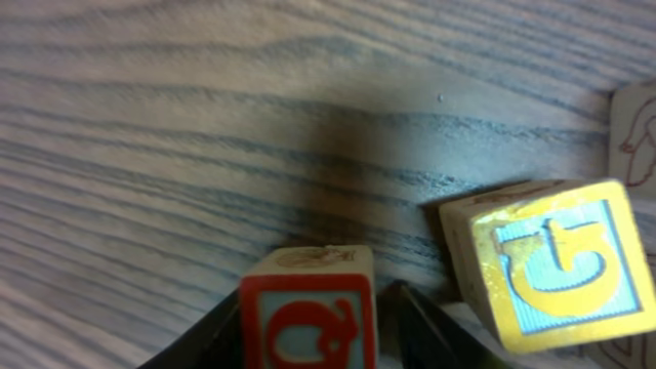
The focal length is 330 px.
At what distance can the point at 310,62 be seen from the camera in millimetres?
101

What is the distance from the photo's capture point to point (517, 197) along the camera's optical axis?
0.071 meters

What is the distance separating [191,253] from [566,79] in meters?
0.123

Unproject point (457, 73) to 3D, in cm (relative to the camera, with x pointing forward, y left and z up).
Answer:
(9.5, -3.8, 3.2)

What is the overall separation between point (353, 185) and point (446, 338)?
0.049 meters

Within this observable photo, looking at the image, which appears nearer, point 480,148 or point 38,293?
point 480,148

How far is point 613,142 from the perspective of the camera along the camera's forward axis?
87 mm

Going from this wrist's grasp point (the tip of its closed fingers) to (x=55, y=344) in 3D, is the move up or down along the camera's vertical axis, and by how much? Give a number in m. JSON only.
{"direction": "down", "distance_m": 0.021}

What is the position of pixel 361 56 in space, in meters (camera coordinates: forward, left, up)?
(0.099, -0.011, 0.038)

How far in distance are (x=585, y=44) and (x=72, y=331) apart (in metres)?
0.183

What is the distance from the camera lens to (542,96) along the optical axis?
9.2 centimetres

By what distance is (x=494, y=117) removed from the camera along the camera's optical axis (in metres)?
0.094

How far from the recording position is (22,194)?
11.5 cm

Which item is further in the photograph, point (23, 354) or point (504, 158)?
point (23, 354)

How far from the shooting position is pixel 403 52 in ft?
0.319

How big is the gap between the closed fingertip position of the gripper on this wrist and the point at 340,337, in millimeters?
25

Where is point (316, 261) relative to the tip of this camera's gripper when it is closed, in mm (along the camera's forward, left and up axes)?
(-13, 2, 16)

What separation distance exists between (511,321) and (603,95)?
0.069 meters

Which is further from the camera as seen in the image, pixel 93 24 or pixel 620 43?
pixel 93 24

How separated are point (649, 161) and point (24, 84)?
0.187m

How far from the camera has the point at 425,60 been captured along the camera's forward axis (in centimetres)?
9.6

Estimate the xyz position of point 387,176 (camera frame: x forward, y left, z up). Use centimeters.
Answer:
(9.8, -1.9, 0.2)

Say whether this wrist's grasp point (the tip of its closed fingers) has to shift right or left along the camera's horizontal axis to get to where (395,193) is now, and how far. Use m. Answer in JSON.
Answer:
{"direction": "right", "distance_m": 0.021}

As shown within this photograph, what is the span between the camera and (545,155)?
92 mm

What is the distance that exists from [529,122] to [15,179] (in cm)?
16.8
